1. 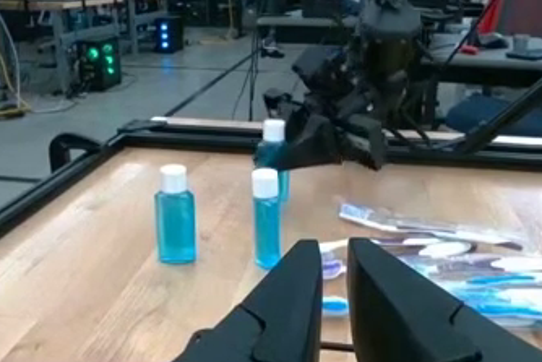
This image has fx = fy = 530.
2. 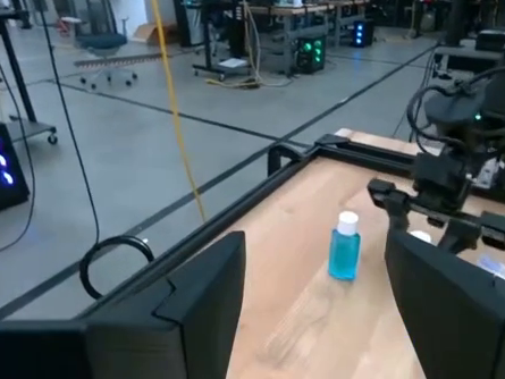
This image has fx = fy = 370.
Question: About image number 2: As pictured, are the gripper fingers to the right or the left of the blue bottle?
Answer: left

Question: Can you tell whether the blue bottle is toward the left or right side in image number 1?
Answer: left

